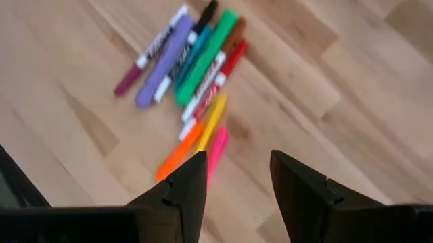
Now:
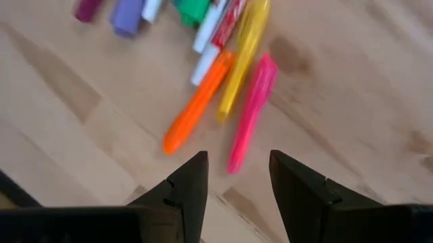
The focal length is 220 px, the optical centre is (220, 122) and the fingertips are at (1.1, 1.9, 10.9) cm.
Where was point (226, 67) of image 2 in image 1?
[200, 131]
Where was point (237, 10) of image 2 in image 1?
[207, 100]
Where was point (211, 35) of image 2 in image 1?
[192, 112]
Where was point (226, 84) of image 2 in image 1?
[199, 141]
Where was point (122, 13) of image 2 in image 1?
[142, 96]
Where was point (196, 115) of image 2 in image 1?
[179, 159]
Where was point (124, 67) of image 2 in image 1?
[137, 126]
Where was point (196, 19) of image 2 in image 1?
[184, 102]
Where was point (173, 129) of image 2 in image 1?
[163, 166]
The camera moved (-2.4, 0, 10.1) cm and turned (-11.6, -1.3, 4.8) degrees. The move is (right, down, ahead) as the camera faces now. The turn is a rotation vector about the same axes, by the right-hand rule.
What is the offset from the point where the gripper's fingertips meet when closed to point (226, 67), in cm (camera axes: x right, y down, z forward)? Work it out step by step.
In image 1: (200, 131)
Lens distortion: small, but there's too little parallax to triangulate reliably
Depth ≈ 15.2 cm
Right of the camera = (x − centre x) × depth ÷ focal length = (226 − 220) × 15.2 ÷ 220 = 0.4 cm
Down from the camera = (y − centre y) × depth ÷ focal length = (67 − 122) × 15.2 ÷ 220 = -3.8 cm
Offset = (right, down, depth) − fingertips = (0.4, -3.8, 15.2) − (1.1, 1.9, 10.9) = (-0.7, -5.7, 4.3) cm
Between the fingers? no
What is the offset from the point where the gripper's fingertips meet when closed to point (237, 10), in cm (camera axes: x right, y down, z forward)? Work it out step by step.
In image 1: (207, 100)
Lens distortion: small
Without the rotation = (207, 100) rotated by (11.6, 1.3, -4.8) degrees = (208, 55)
Disparity in y = 55 − 10 = 45 px
Pixels from centre = 55 − 122 = -67 px
Depth = (focal length × move down − pixels from centre × move ahead) ÷ disparity = (220 × 0 − (-67) × 10.1) ÷ 45 = (0 − (-676.7)) ÷ 45 = 676.7 ÷ 45 = 15.0 cm
Right of the camera = (x − centre x) × depth ÷ focal length = (237 − 220) × 15.0 ÷ 220 = 1.2 cm
Down from the camera = (y − centre y) × depth ÷ focal length = (10 − 122) × 15.0 ÷ 220 = -7.6 cm
Offset = (right, down, depth) − fingertips = (1.2, -7.6, 15.0) − (1.1, 1.9, 10.9) = (0.1, -9.5, 4.1) cm
Between the fingers? no
